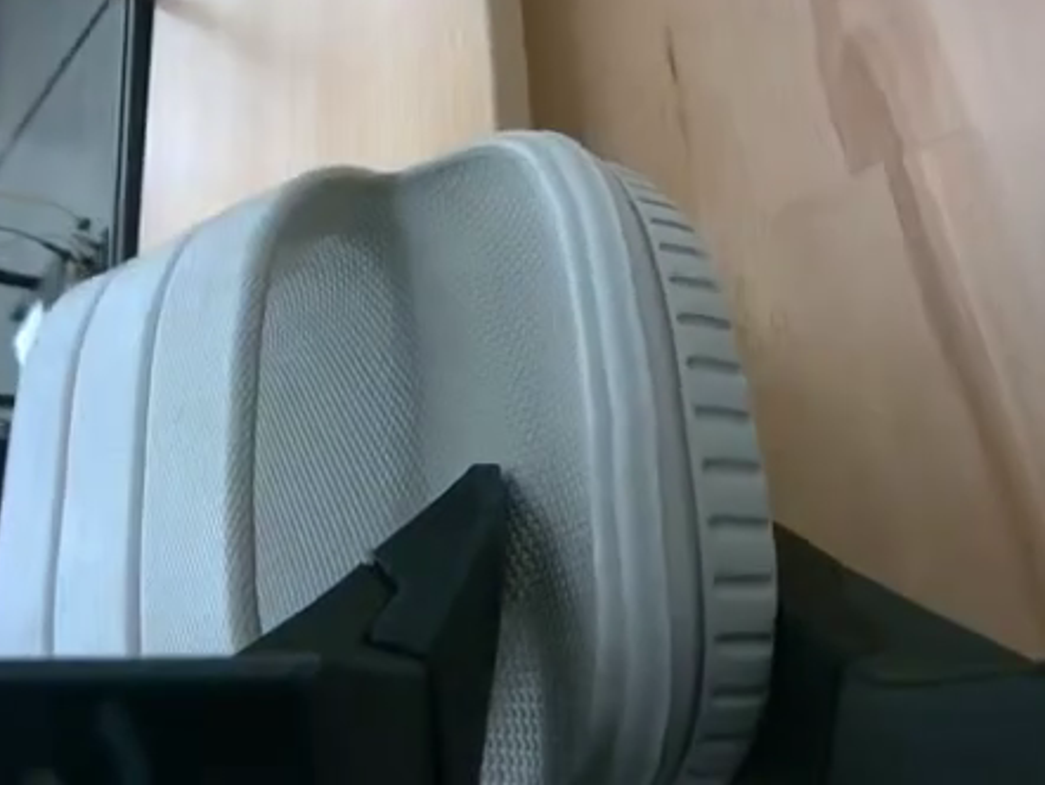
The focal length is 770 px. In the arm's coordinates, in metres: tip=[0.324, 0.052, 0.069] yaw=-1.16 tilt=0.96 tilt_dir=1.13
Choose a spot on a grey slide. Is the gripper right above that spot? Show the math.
Grey slide: at (440, 315)
Going straight down, the gripper lands at: (795, 536)
Offset right in the image ≈ -0.009 m
Offset up in the image ≈ 0.026 m
Image right, in the arm's axes = (cos(yaw), sin(yaw)) = (cos(-1.16), sin(-1.16)) = (0.399, -0.917)
Image up, in the arm's axes = (-sin(yaw), cos(yaw)) = (0.917, 0.399)
Move = offset right × image right + offset up × image up = -0.009 × (0.399, -0.917) + 0.026 × (0.917, 0.399) = (0.020, 0.019) m
New position = tip + move = (0.324, 0.052) + (0.020, 0.019) = (0.344, 0.071) m
Length of the move = √(0.020² + 0.019²) = 0.028 m
Lined up (within 0.02 m)? 0.028 ≥ 0.02, so no
